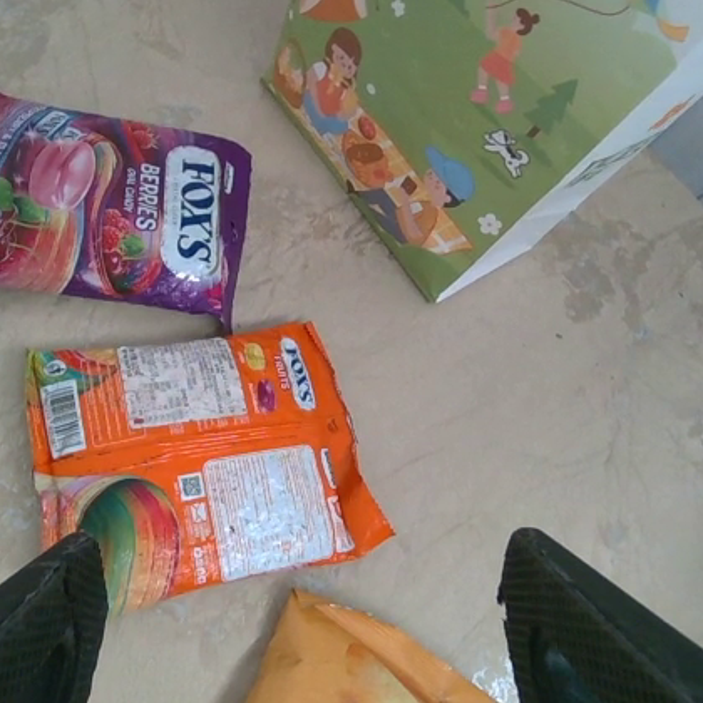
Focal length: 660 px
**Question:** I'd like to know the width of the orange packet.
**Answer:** It's about 0.165 m across.

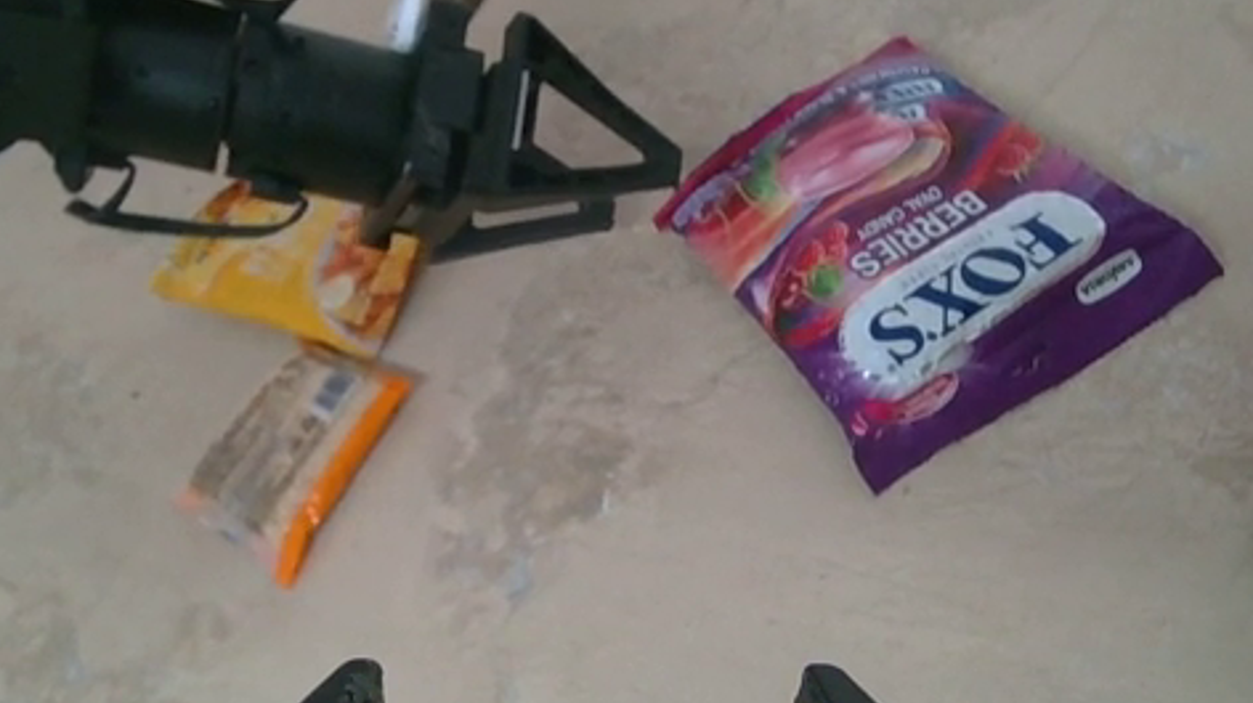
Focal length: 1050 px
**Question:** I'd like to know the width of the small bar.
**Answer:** It's about 0.093 m across.

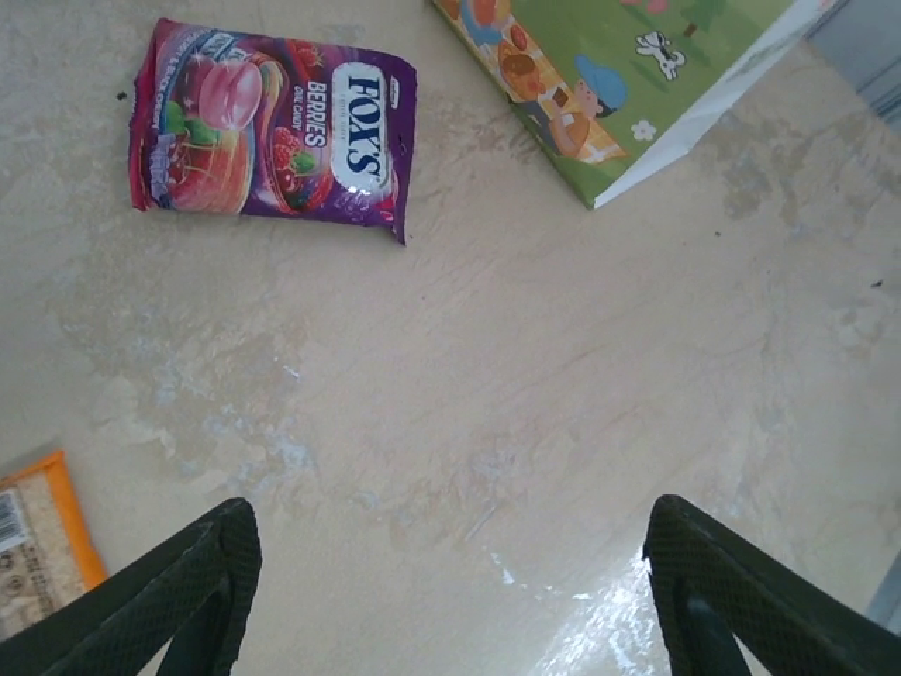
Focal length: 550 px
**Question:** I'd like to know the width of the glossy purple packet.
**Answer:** It's about 0.162 m across.

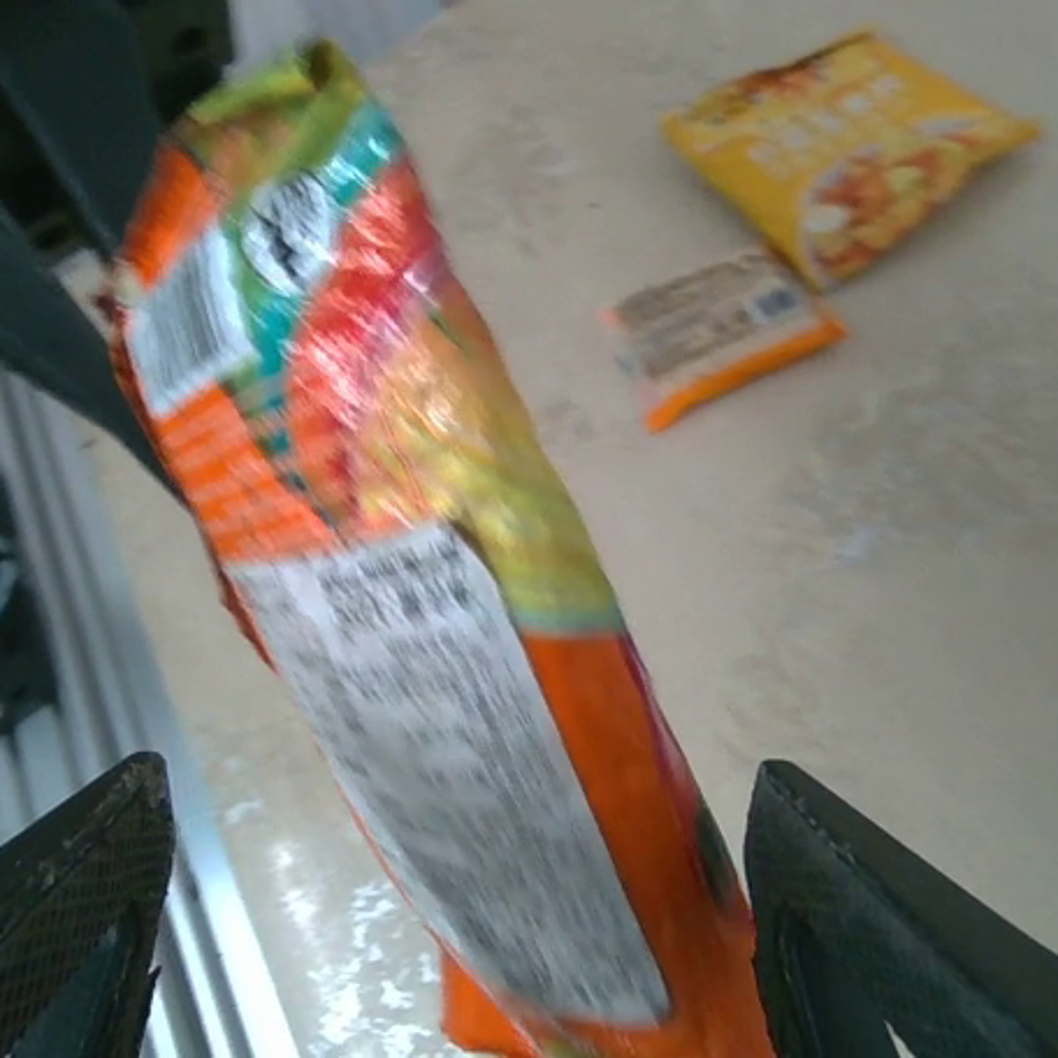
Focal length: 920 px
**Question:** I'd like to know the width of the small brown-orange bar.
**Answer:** It's about 0.093 m across.

